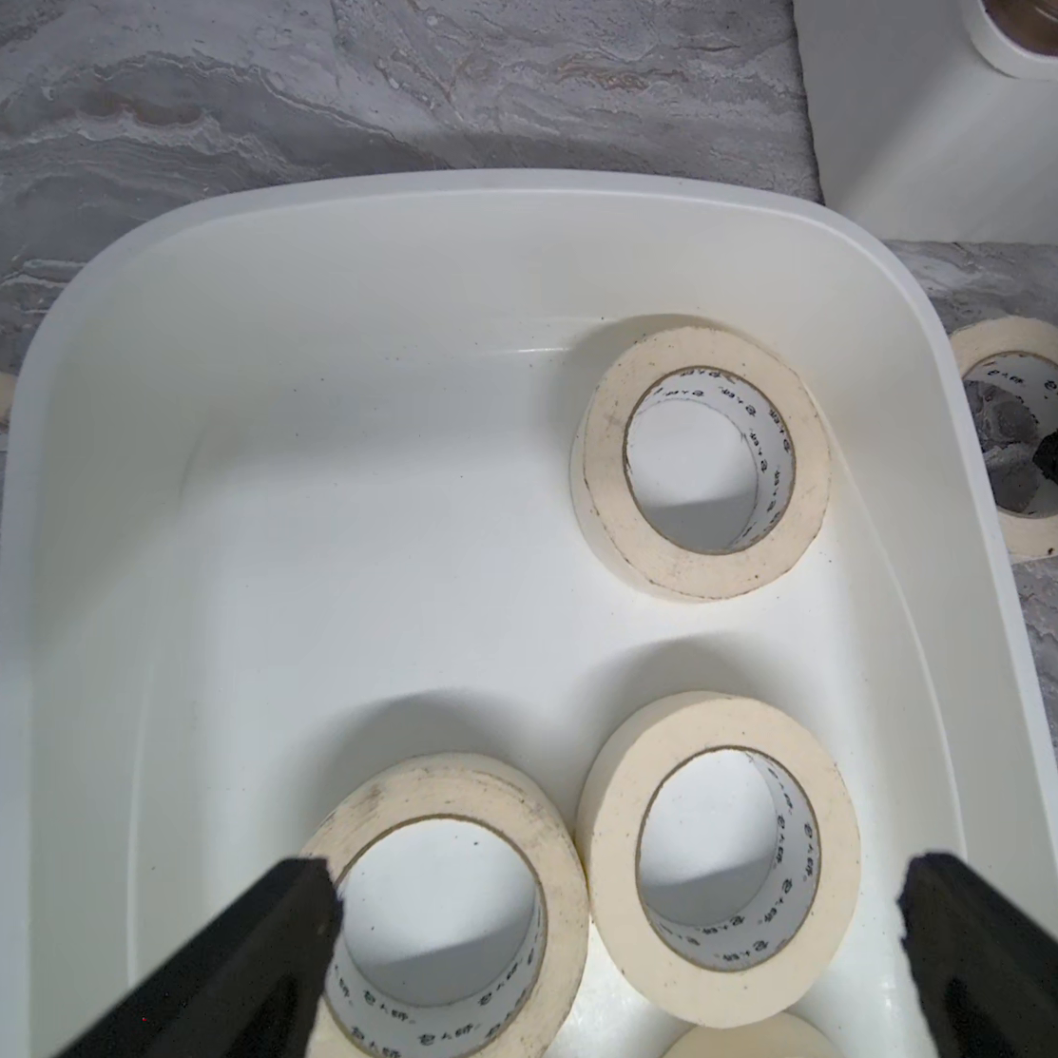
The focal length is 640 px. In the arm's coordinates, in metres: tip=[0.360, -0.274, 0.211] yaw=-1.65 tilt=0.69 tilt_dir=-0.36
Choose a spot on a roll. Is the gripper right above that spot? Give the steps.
Roll: pixel (452, 919)
Spot straight below the gripper: (519, 746)
Error right in the image ≈ -0.026 m
Error up in the image ≈ -0.065 m
Image right, in the arm's axes = (cos(yaw), sin(yaw)) = (cos(-1.65), sin(-1.65)) = (-0.079, -0.997)
Image up, in the arm's axes = (-sin(yaw), cos(yaw)) = (0.997, -0.079)
Move = error right × image right + error up × image up = -0.026 × (-0.079, -0.997) + (-0.065) × (0.997, -0.079) = (-0.063, 0.031) m
Target = tip + move = (0.360, -0.274) + (-0.063, 0.031) = (0.297, -0.243) m
Length of the move = √((-0.063)² + 0.031²) = 0.070 m
Lined up (within 0.02 m)? 0.070 ≥ 0.02, so no
